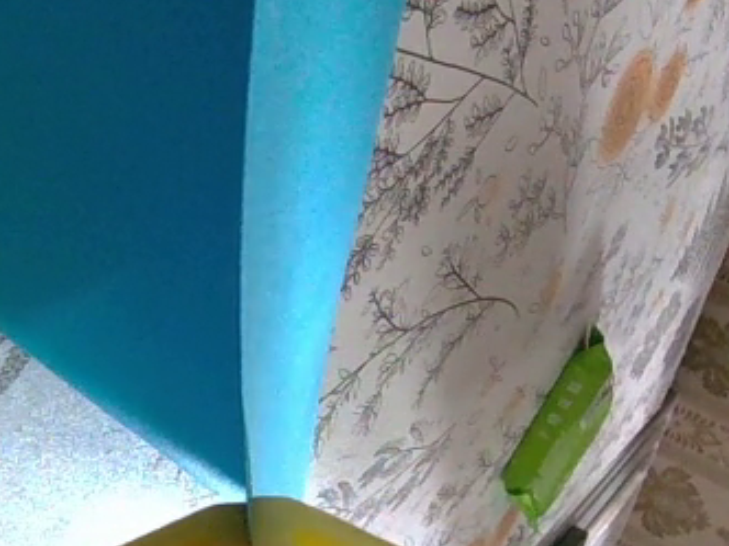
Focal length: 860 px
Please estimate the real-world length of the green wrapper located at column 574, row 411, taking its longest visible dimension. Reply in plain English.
Roughly 0.073 m at its longest.

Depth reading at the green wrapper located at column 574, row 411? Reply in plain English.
It's 0.347 m away.

